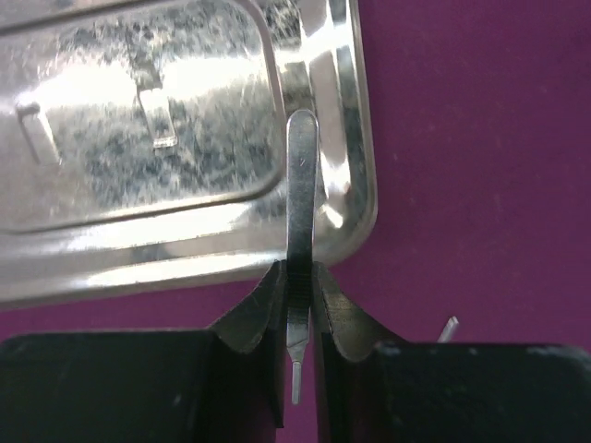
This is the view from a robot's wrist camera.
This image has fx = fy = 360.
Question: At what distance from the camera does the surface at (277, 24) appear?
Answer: About 149 mm.

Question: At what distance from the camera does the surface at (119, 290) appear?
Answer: About 197 mm.

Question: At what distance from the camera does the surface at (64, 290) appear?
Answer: About 198 mm.

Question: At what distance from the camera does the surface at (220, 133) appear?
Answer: About 165 mm.

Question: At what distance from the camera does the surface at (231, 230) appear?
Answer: About 182 mm.

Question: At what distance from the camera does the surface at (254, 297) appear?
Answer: About 103 mm.

